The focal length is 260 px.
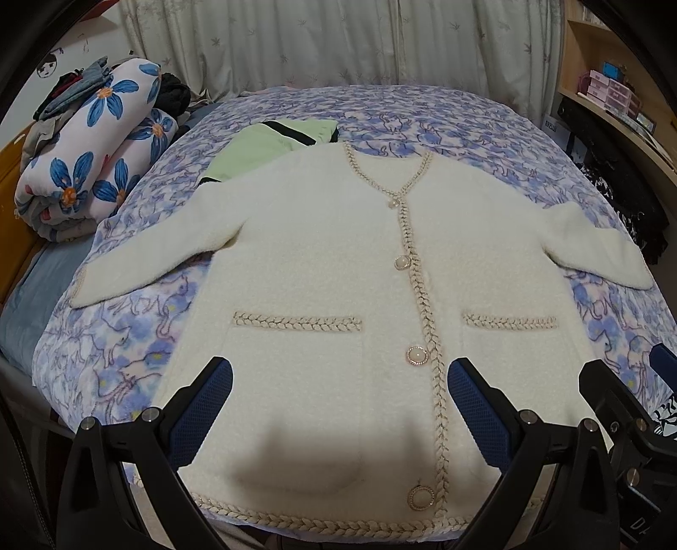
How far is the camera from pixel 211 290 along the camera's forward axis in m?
0.322

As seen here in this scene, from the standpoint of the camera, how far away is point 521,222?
1.194 feet

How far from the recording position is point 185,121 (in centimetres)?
98.2

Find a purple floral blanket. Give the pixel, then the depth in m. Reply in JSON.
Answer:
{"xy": [423, 119], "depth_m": 0.652}

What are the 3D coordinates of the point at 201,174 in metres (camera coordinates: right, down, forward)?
(-0.350, -0.289, 0.563)

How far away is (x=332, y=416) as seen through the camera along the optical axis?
0.710 ft

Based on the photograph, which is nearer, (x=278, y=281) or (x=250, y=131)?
(x=278, y=281)

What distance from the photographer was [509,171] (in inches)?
19.13

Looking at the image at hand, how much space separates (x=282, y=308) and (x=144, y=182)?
710 millimetres

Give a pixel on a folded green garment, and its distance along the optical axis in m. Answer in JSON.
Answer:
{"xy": [271, 144], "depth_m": 0.534}

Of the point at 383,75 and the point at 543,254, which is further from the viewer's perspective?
the point at 383,75

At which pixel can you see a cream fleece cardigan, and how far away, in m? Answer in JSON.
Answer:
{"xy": [339, 262], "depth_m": 0.336}

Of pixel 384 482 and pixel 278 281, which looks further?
pixel 278 281

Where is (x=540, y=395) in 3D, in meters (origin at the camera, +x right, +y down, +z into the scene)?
(0.216, 0.115, 0.195)

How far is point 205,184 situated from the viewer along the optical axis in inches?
17.20

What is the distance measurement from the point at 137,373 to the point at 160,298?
126 mm

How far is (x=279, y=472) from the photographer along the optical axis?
18.3 centimetres

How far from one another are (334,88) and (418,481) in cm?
136.6

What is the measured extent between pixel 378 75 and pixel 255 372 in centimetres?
146.2

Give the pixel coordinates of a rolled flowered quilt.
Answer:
[93, 165]

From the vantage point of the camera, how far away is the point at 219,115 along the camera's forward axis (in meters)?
0.857
